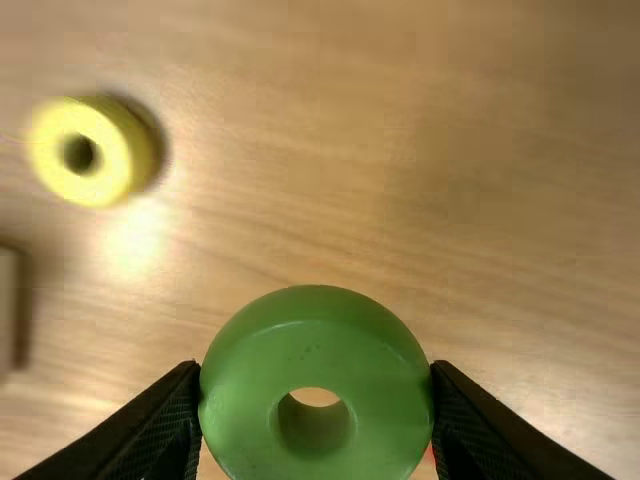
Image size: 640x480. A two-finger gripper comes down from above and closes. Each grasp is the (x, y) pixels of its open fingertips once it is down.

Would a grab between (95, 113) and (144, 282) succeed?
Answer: No

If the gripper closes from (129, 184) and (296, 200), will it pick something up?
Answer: No

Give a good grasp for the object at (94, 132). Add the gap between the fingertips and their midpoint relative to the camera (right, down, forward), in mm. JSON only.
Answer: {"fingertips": [[72, 72], [127, 222]], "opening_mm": 68, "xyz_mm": [-96, -41, 174]}

